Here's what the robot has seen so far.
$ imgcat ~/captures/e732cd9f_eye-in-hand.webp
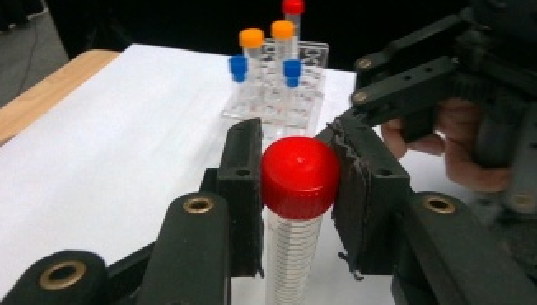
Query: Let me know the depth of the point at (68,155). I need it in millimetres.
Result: 387 millimetres
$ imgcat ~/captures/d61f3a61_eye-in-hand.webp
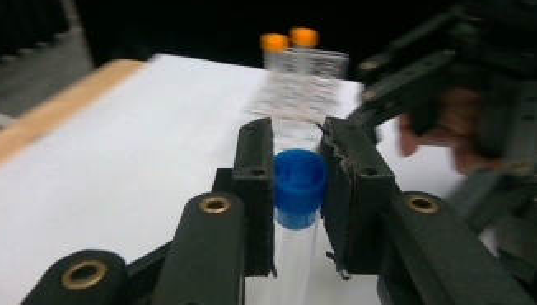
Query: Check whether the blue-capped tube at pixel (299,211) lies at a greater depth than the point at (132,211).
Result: no
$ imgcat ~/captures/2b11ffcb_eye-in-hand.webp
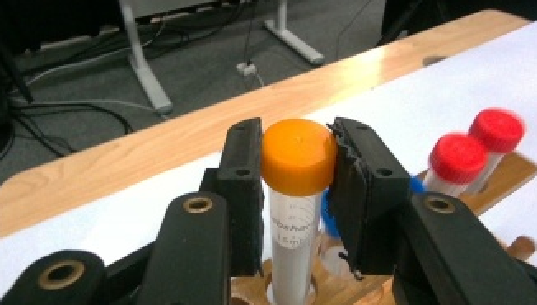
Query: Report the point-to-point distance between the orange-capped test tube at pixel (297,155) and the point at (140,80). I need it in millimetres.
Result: 1586 millimetres
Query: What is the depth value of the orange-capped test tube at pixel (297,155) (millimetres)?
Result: 85 millimetres
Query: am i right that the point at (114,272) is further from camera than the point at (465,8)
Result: no
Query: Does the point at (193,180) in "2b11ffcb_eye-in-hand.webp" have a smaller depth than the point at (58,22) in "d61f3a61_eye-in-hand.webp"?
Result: yes
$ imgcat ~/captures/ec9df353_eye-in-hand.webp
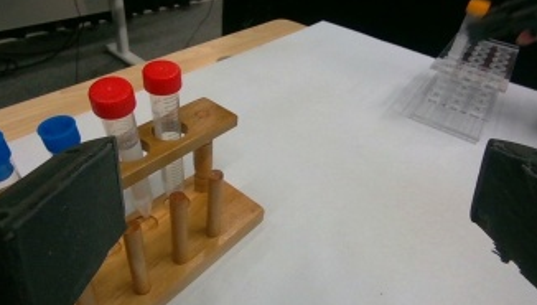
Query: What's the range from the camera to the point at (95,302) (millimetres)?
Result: 185 millimetres
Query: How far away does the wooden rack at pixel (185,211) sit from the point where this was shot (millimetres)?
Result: 208 millimetres
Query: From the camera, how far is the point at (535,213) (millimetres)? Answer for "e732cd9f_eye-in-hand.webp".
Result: 126 millimetres
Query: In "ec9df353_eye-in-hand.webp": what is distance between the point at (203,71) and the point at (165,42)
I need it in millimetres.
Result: 1740 millimetres
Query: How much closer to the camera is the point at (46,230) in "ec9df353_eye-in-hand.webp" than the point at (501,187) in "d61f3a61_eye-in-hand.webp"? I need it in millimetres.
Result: 80 millimetres
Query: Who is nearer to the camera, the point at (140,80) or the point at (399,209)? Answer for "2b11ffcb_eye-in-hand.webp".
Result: the point at (399,209)
